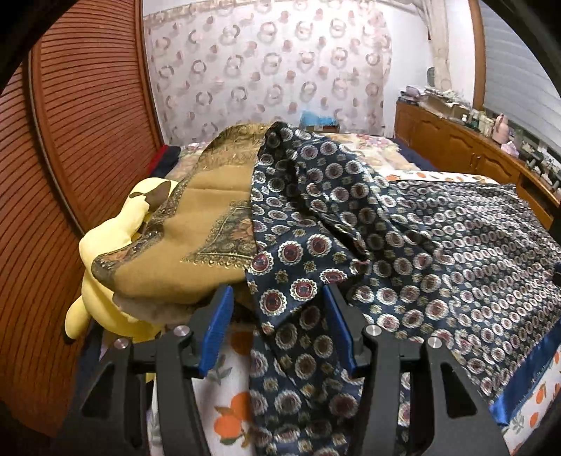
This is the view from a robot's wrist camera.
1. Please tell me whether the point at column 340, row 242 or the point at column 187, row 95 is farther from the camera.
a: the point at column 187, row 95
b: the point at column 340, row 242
a
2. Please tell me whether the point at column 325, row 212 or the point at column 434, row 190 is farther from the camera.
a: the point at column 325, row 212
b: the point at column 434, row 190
b
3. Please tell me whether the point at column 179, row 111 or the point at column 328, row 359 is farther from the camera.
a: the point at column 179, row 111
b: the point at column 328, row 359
a
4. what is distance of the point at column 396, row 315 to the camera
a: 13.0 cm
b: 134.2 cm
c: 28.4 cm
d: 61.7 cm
a
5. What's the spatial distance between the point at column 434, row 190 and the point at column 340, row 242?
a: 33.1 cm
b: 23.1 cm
b
